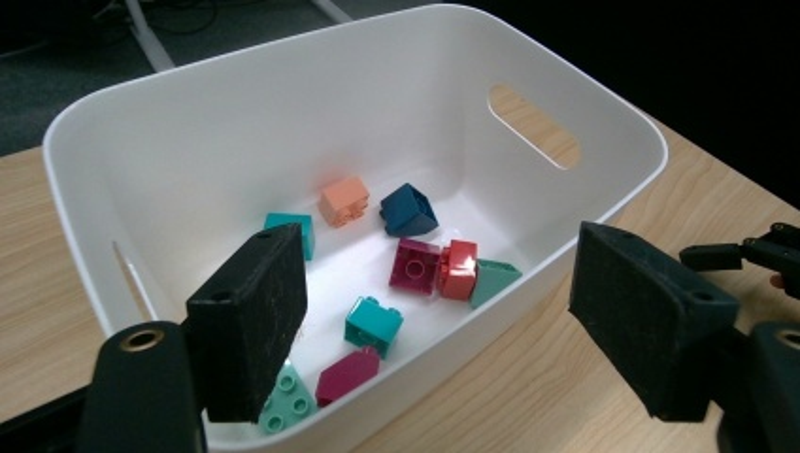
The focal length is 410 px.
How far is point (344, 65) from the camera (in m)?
0.26
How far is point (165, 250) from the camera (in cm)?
25.3
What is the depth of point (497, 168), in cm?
32.4
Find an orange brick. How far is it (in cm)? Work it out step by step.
Location: (344, 201)
Edge pixels: (320, 213), (367, 189)
Apparent size = √((367 − 320)² + (213 − 189)²) = 53 px
Physical size ≈ 4.2 cm
Distance = focal length × physical size / apparent size = 410 × 4.2 / 53 = 32.5 cm
